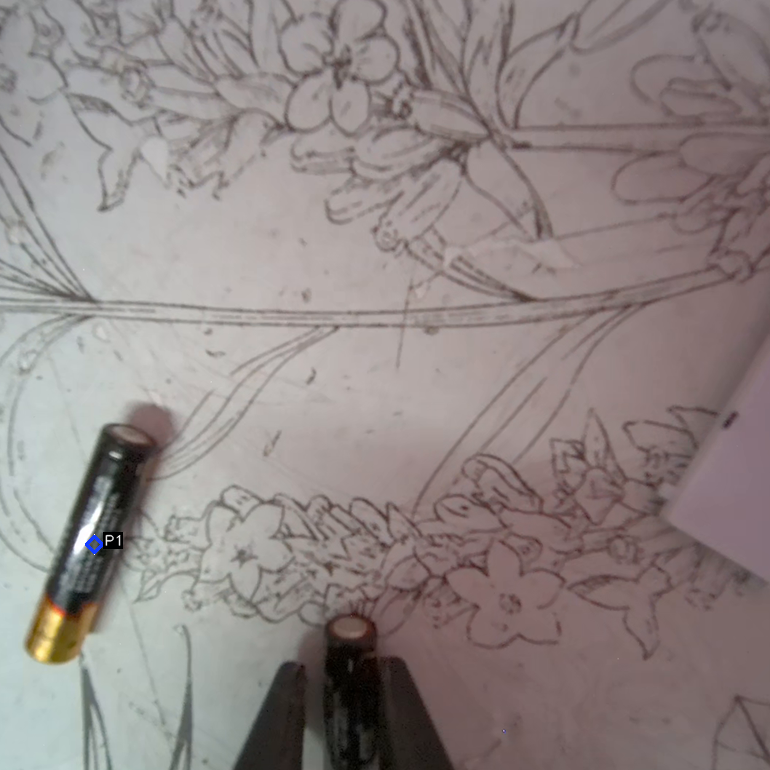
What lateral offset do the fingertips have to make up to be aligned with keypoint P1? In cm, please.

4.5 cm to the left

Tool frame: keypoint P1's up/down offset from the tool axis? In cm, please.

2.8 cm up

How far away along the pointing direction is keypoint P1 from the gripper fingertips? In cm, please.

0.7 cm

